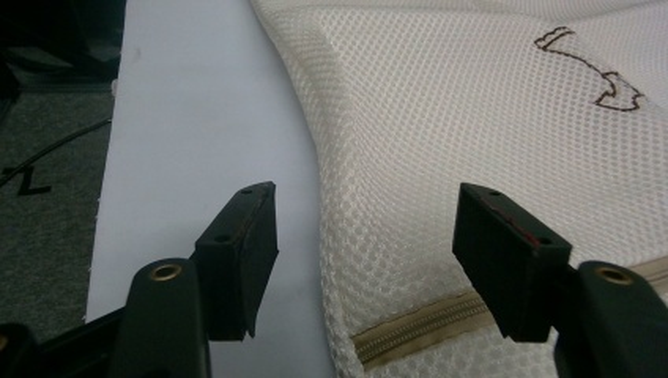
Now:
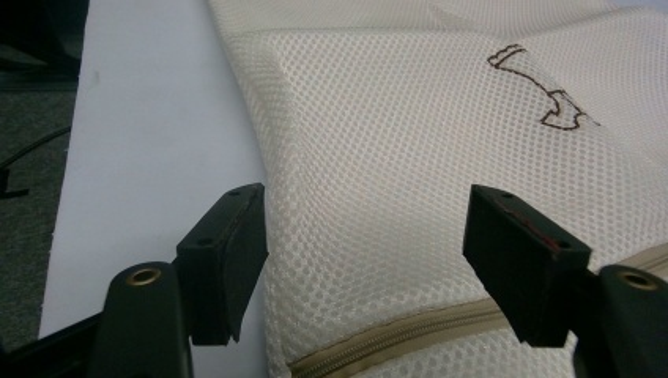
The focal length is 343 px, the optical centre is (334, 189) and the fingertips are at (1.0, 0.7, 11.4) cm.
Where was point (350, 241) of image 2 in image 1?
[404, 223]
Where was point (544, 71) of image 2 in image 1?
[596, 53]
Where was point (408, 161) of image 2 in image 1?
[459, 140]
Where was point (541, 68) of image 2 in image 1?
[593, 50]
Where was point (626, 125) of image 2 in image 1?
out of view
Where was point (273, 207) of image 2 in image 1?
[326, 190]
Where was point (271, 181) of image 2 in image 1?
[324, 164]
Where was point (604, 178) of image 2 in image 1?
out of view
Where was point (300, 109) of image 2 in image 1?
[349, 83]
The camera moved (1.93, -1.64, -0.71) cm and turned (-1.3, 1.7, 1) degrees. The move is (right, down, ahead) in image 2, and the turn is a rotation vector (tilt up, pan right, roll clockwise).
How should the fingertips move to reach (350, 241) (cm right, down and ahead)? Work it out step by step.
Match in image 1: (404, 223)
Lens distortion: small
With the camera's turn undone = (404, 223) rotated by (1.3, -1.7, -1) degrees = (394, 214)
Disparity in x = 394 - 350 = 44 px
Pixels from centre = 394 - 334 = 60 px
Depth = (focal length · move right - pixels from centre · move ahead) / disparity = (343 · 1.93 - 60 · (-0.71)) / 44 = (661.99 - (-42.6)) / 44 = 704.59 / 44 = 16.0 cm
Right of the camera = (x - centre x) · depth / focal length = (350 - 334) · 16.0 / 343 = 0.7 cm
Down from the camera = (y - centre y) · depth / focal length = (241 - 189) · 16.0 / 343 = 2.4 cm
From the fingertips = (right, down, depth) - fingertips = (0.7, 2.4, 16.0) - (1.0, 0.7, 11.4) = (-0.3, 1.7, 4.6) cm
Between the fingers? no
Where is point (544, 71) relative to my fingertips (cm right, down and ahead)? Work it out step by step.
Match in image 1: (596, 53)
Lens distortion: small
With the camera's turn undone = (596, 53) rotated by (1.3, -1.7, -1) degrees = (580, 43)
Disparity in x = 580 - 544 = 36 px
Pixels from centre = 580 - 334 = 246 px
Depth = (focal length · move right - pixels from centre · move ahead) / disparity = (343 · 1.93 - 246 · (-0.71)) / 36 = (661.99 - (-174.66)) / 36 = 836.65 / 36 = 23.2 cm
Right of the camera ≈ 14.4 cm
Down from the camera ≈ -8.0 cm
From the fingertips = (right, down, depth) - fingertips = (14.4, -8.0, 23.2) - (1.0, 0.7, 11.4) = (13.4, -8.7, 11.8) cm
Between the fingers? no
